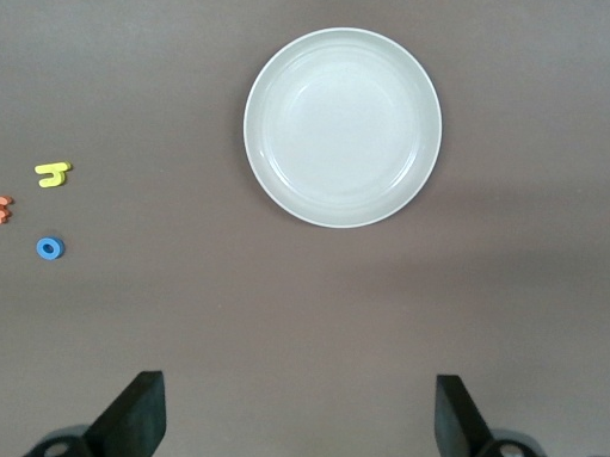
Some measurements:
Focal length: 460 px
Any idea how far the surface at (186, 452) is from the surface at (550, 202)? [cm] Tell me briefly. Somewhere around 53.7 cm.
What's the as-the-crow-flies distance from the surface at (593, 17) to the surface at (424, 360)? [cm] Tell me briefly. Somewhere around 41.9 cm.
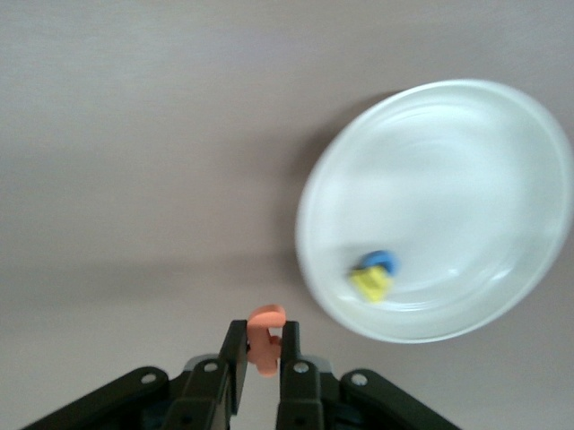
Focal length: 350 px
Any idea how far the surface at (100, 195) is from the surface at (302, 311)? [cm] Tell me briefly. Somewhere around 18.0 cm.
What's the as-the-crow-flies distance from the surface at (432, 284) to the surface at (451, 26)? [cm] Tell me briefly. Somewhere around 19.2 cm.
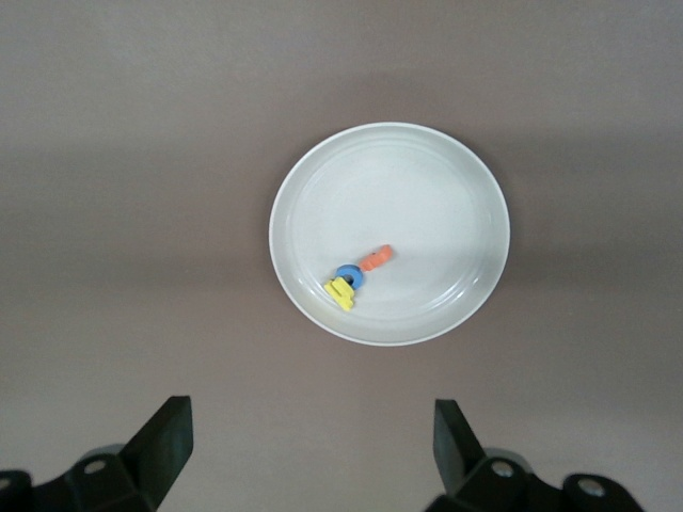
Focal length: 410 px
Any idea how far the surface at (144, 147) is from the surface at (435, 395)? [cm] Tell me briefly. Somewhere around 36.6 cm.
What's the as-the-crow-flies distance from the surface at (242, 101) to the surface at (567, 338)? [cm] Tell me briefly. Somewhere around 36.0 cm.
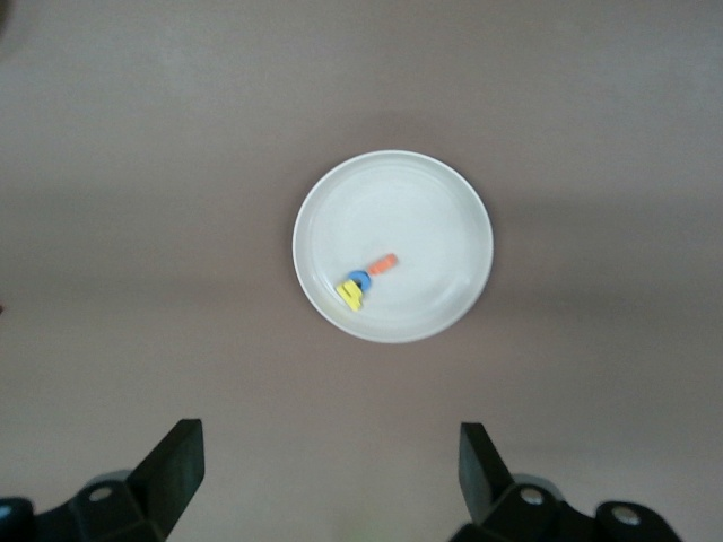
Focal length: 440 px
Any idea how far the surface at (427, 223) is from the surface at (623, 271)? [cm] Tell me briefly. Somewhere around 21.0 cm.
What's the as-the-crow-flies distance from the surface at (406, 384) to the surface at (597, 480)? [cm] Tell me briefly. Somewhere around 27.2 cm.
